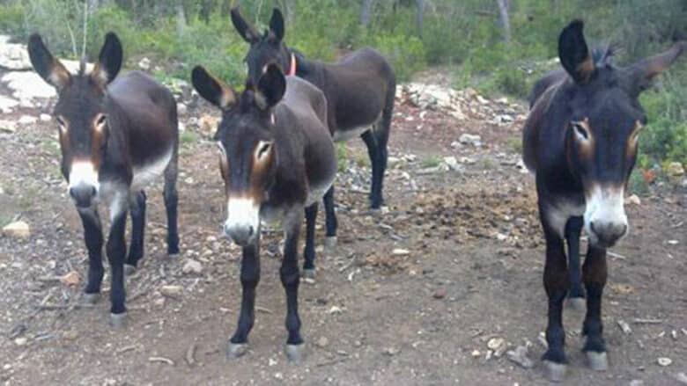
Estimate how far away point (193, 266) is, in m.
6.160
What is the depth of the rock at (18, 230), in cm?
656.2
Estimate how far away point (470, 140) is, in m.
10.469
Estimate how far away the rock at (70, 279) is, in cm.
593.4
